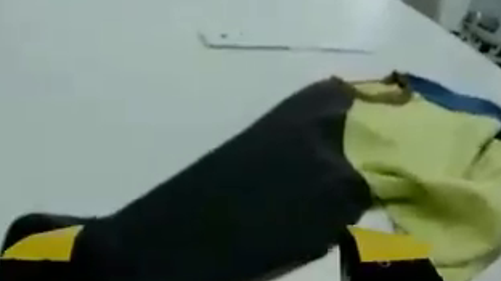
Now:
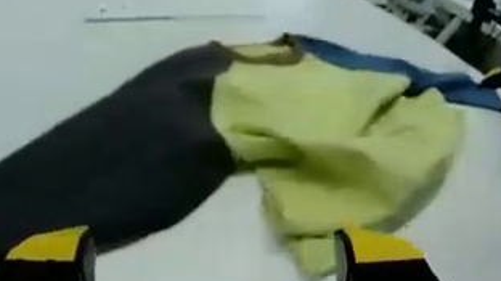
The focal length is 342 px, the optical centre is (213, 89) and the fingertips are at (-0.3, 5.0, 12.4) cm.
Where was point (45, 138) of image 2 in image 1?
[194, 169]
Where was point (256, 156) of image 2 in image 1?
[387, 194]
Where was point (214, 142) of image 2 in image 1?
[353, 179]
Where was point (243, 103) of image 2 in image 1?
[373, 142]
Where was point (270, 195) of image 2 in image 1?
[400, 230]
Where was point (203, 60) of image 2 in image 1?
[328, 96]
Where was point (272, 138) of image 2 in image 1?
[401, 178]
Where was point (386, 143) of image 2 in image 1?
[495, 185]
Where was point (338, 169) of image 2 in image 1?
[456, 208]
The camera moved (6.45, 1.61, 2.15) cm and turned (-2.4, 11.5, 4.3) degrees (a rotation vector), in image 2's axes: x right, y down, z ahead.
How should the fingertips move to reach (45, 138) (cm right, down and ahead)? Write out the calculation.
Same point in image 1: (194, 169)
Lens distortion: too large to triangulate
Depth by eye: about 23.5 cm
Right of the camera: about -12.7 cm
Down from the camera: about 3.7 cm
Offset = (right, down, depth) - fingertips = (-12.7, 3.7, 23.5) - (-0.3, 5.0, 12.4) = (-12.4, -1.3, 11.1) cm
Is that point where the fingertips would close? no
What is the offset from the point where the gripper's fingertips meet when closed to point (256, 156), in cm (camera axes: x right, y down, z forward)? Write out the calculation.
Same point in image 1: (387, 194)
Lens distortion: too large to triangulate
Depth by eye: about 24.4 cm
Right of the camera = (x - centre x) * depth / focal length = (256 - 213) * 24.4 / 342 = 3.1 cm
Down from the camera = (y - centre y) * depth / focal length = (156 - 89) * 24.4 / 342 = 4.8 cm
Offset = (right, down, depth) - fingertips = (3.1, 4.8, 24.4) - (-0.3, 5.0, 12.4) = (3.4, -0.2, 12.0) cm
Is that point where the fingertips would close? no
